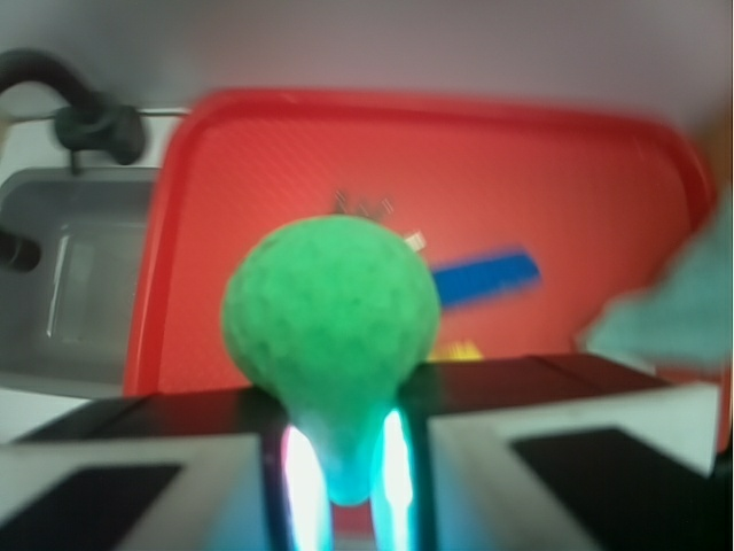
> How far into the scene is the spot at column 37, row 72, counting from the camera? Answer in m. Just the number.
0.202
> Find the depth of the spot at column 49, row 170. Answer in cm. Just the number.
30.0
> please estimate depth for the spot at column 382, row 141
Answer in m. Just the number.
0.276
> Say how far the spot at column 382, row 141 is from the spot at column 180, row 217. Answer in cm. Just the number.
15.7
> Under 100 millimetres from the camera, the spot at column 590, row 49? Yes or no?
No
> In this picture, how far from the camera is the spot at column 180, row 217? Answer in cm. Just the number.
27.1
